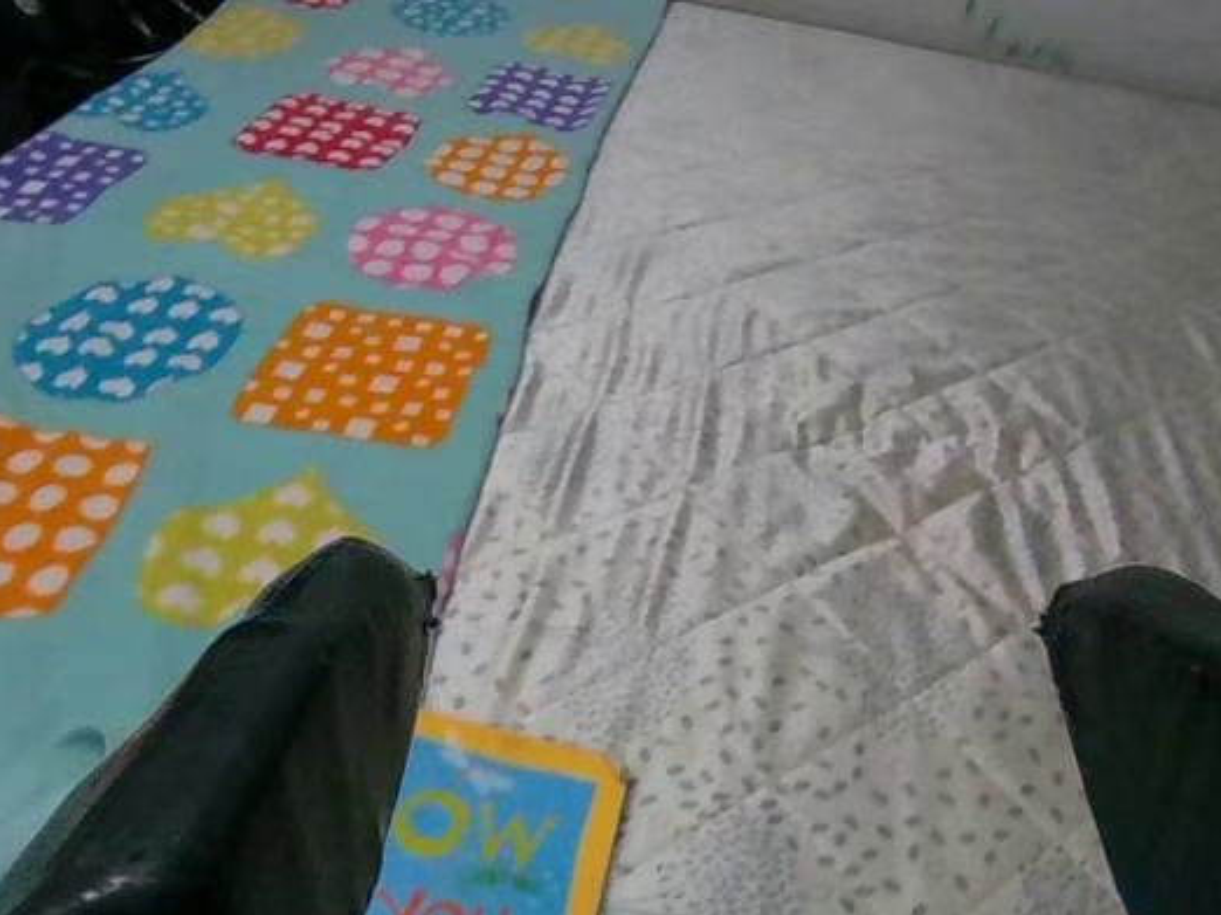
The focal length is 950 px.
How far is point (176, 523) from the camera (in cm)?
51.1
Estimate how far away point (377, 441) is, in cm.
57.7
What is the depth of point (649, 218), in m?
0.826
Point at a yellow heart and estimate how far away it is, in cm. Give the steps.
Location: (258, 221)
Edges: (146, 219), (316, 219)
Span in the image = 316 − 146 = 170 px
Physical span ≈ 12.2 cm
Depth = focal length × physical span ÷ span in the image = 950 × 12.2 ÷ 170 = 68.2 cm
